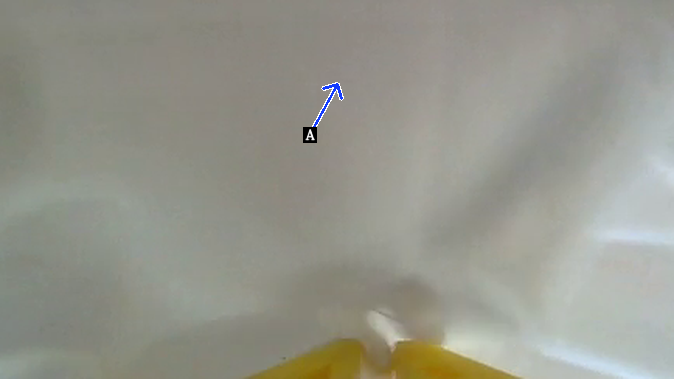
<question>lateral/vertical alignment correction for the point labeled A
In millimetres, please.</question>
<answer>Left: 8 mm and up: 31 mm</answer>
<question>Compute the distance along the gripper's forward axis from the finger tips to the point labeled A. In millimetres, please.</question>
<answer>44 mm</answer>
